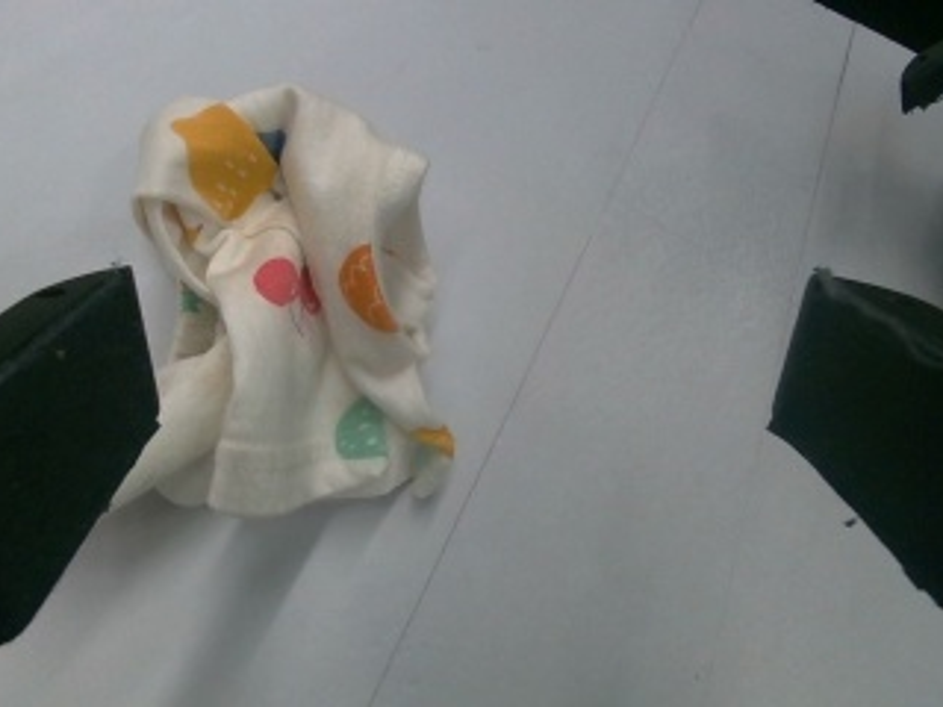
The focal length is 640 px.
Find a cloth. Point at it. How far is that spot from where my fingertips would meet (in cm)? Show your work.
Where the fingertips would meet: at (449, 326), depth ≈ 10.8 cm
Cloth: at (275, 192), depth ≈ 18.1 cm
Forward = object depth - fingertip depth = 18.1 - 10.8 = 7.3 cm
Right of the fingertips ≈ -4.6 cm
Down from the fingertips ≈ -4.1 cm
Distance = √(forward² + right² + down²) = √(7.3² + (-4.6)² + (-4.1)²) = 9.6 cm
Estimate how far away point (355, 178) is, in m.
0.159
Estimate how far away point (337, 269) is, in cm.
16.4
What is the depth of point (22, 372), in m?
0.064
